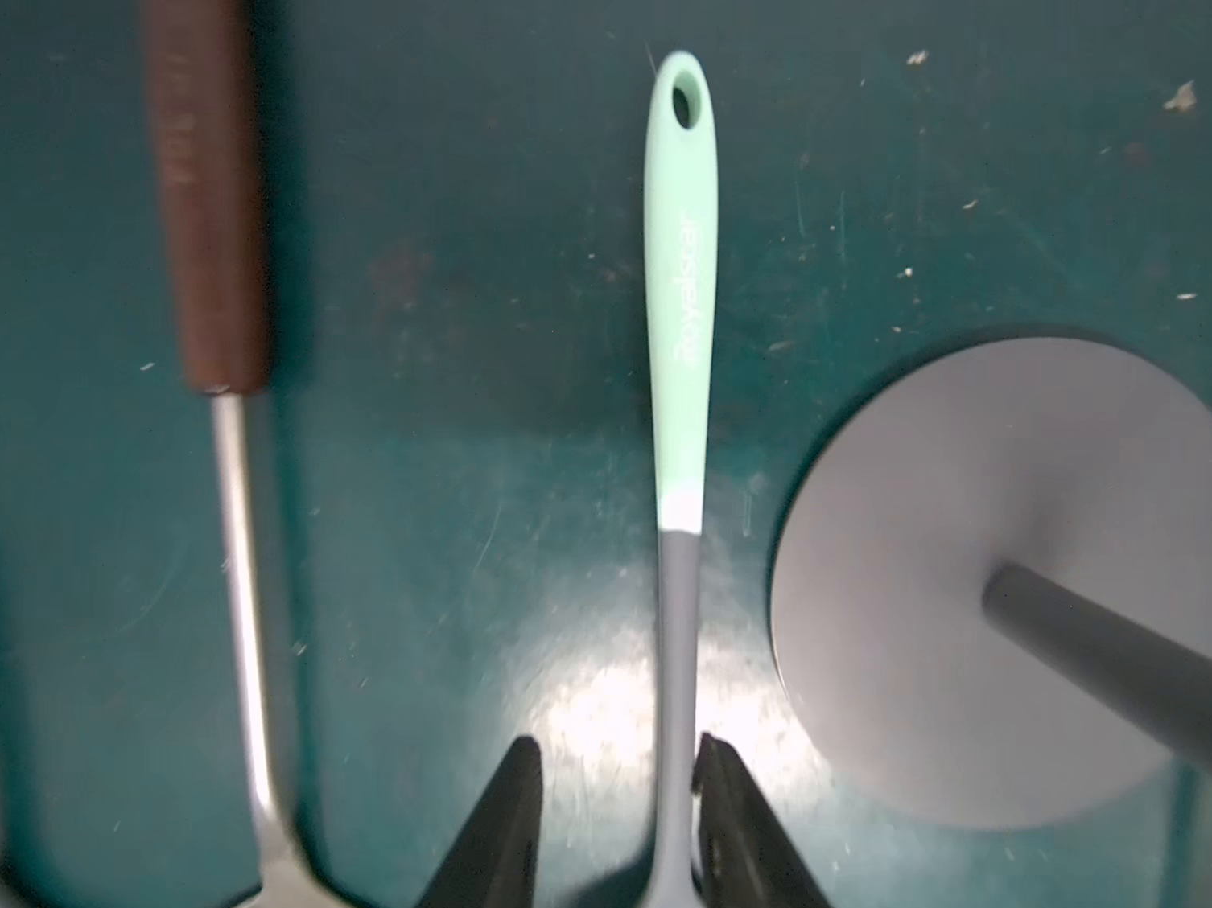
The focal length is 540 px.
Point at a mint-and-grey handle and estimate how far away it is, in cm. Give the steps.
Location: (680, 132)
Edge pixels: (680, 53), (680, 881)
Apparent size = 881 - 53 = 828 px
Physical size ≈ 22.5 cm
Distance = focal length × physical size / apparent size = 540 × 22.5 / 828 = 14.7 cm
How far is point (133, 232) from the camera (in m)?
0.15
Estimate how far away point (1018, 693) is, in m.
0.16
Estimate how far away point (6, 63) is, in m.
0.14
